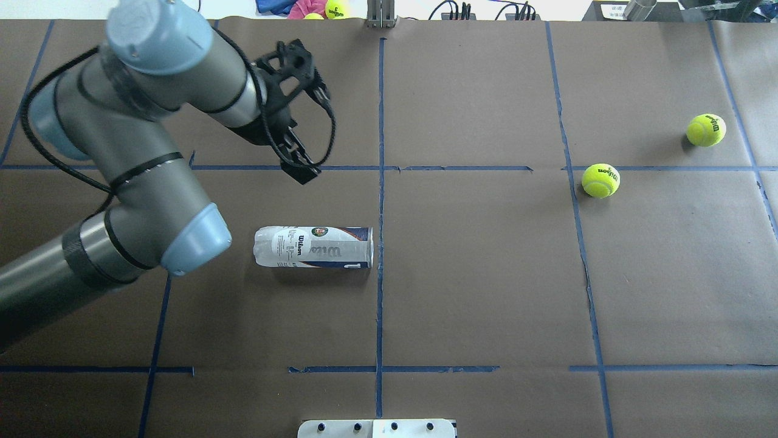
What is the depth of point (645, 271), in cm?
82.4
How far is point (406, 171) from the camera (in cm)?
89.7
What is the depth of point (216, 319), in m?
0.787
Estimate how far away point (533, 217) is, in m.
0.862
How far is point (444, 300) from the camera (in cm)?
79.8
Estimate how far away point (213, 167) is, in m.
0.894
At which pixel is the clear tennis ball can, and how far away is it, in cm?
(275, 246), 76.2 cm
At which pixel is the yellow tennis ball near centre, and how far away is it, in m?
(601, 180), 0.824 m
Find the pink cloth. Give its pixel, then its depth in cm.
(301, 8), 115.8 cm
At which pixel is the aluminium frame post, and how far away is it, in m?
(380, 13), 0.990 m
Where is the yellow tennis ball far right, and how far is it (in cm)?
(707, 129), 87.2 cm
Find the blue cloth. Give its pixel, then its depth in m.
(282, 7), 1.172 m
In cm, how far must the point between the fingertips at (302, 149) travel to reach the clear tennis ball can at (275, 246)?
19.3
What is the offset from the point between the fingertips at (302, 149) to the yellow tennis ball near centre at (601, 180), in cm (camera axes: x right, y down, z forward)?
54.7, 3.4, 15.1
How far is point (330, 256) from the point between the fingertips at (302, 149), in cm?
21.1
